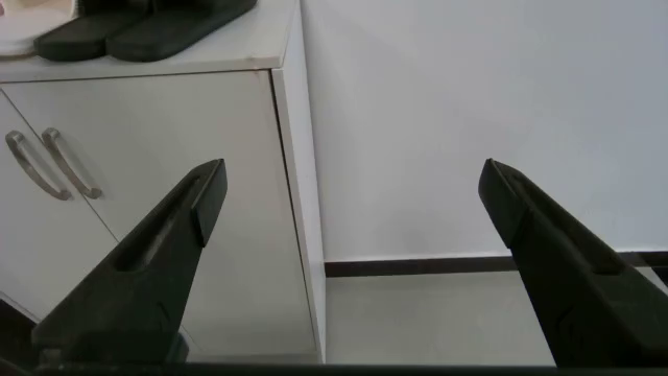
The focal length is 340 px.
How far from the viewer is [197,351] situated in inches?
34.01

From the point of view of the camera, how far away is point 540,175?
0.82 m

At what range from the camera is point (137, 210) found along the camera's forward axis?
51.4 cm

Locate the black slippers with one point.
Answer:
(141, 29)

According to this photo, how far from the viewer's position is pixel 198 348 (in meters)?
0.87
